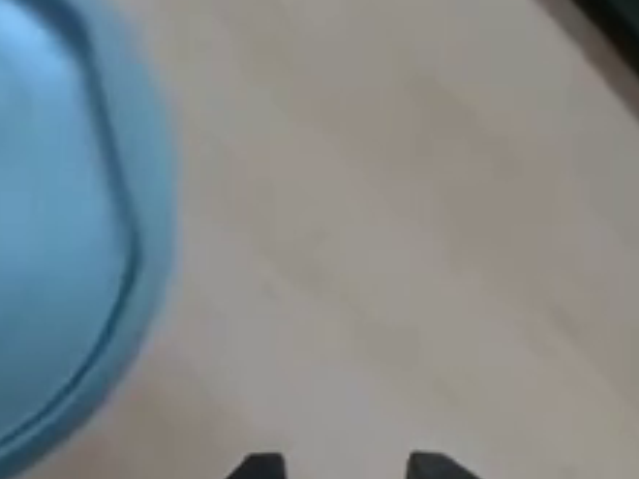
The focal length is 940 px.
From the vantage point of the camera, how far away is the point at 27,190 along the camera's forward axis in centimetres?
12.9

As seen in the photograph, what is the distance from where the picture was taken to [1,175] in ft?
0.42

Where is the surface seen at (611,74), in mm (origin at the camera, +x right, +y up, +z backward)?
(69, 39, -235)

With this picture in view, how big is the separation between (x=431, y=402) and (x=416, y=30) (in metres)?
0.09

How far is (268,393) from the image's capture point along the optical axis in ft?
0.51

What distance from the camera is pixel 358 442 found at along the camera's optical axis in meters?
0.16

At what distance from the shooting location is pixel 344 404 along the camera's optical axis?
0.525ft

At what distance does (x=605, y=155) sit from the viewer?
23.3 cm

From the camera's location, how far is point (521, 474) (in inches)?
6.69

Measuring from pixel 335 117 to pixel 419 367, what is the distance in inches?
1.80

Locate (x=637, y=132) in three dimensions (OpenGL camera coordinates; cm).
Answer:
(7.6, 2.5, -23.6)

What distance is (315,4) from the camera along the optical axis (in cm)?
21.4

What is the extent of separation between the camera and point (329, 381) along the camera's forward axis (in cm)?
16.0

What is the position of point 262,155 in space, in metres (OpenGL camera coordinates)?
(-0.010, 0.014, -0.161)

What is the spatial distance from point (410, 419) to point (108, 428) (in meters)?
0.05
